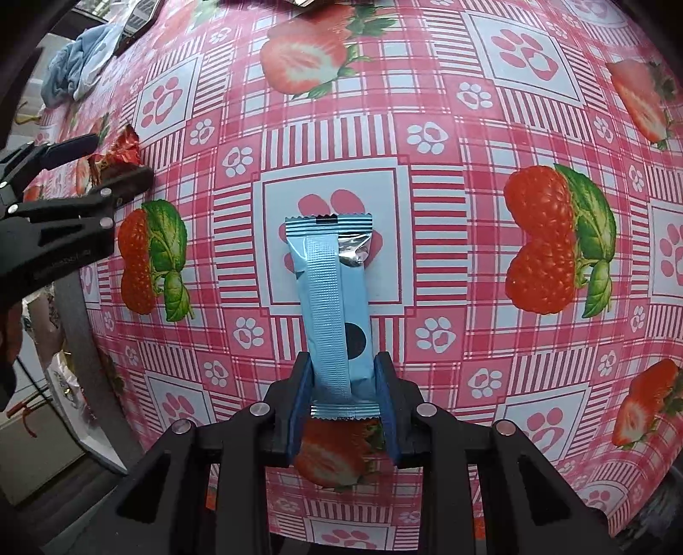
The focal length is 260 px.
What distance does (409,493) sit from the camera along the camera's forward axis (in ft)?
0.415

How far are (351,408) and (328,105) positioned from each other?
136 millimetres

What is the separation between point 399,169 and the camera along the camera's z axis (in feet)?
0.322

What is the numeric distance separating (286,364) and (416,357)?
0.063 metres

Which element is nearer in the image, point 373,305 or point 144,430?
point 373,305

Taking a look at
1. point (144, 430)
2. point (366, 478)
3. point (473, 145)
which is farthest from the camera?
point (144, 430)

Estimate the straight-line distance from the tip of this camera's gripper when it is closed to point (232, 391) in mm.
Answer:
69

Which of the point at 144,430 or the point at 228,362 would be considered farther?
the point at 144,430

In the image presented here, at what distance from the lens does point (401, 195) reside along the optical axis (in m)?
0.100

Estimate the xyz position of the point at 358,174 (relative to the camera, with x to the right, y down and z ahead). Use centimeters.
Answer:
(0.8, -4.8, 10.2)

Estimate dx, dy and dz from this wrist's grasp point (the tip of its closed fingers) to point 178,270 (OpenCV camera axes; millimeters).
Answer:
(-94, -47, 1)

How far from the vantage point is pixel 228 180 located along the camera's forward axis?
0.373 feet

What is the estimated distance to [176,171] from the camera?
0.392 feet

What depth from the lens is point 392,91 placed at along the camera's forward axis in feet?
0.295

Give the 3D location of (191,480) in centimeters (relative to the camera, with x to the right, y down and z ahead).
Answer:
(-3.7, 4.7, 4.4)

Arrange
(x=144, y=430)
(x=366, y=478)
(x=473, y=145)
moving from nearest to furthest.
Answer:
(x=473, y=145)
(x=366, y=478)
(x=144, y=430)

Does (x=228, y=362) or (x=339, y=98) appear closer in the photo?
(x=339, y=98)

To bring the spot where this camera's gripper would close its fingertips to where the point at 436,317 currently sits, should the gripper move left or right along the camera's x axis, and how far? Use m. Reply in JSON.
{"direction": "right", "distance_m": 0.040}

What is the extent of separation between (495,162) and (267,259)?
11.1cm

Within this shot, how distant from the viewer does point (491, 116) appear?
8.3 centimetres

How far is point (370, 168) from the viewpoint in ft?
0.329

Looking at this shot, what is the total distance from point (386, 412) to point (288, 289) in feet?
0.222

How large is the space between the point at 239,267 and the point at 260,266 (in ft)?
0.040

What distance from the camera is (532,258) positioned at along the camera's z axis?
9.2cm

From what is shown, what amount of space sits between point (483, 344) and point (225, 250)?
130mm

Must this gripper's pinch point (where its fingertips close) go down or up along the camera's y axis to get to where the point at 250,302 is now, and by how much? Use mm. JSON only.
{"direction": "up", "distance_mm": 30}

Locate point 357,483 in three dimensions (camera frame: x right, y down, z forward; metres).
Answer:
(0.011, 0.122, 0.132)
